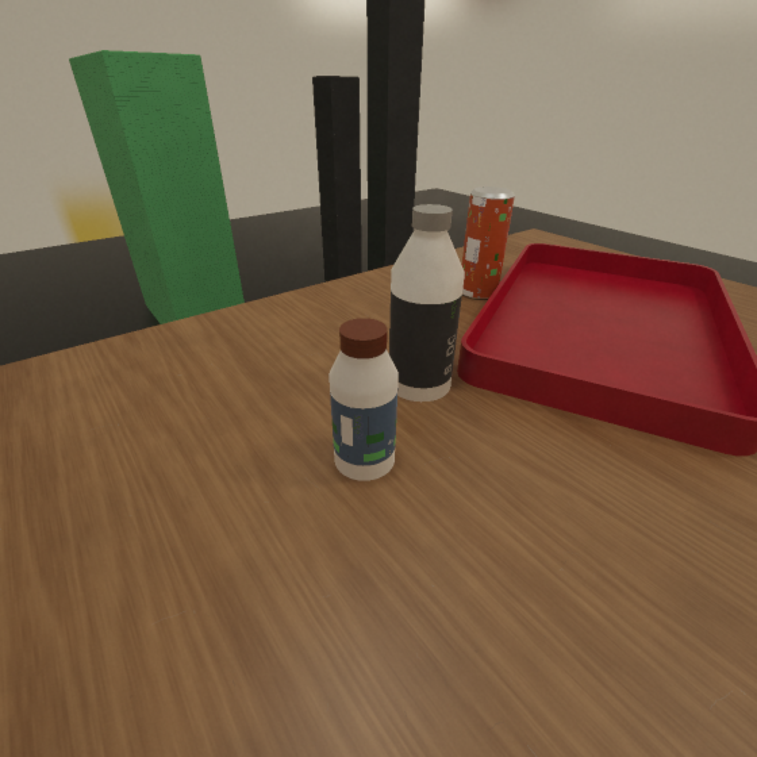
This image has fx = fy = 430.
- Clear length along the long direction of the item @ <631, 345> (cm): 37.5
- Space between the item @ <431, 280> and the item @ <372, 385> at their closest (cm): 6.1
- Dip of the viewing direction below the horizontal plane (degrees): 34
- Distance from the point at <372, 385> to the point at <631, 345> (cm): 35.0
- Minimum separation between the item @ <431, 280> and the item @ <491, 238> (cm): 18.4
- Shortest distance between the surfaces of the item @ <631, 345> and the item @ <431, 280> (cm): 1.2
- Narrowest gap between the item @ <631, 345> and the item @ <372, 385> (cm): 11.7
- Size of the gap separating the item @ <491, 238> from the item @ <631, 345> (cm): 0.7
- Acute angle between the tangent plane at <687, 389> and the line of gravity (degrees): 90
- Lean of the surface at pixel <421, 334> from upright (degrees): 0
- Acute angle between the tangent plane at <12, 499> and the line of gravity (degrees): 90
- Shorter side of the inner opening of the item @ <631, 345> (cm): 24.4
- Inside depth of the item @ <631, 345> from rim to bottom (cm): 3.0
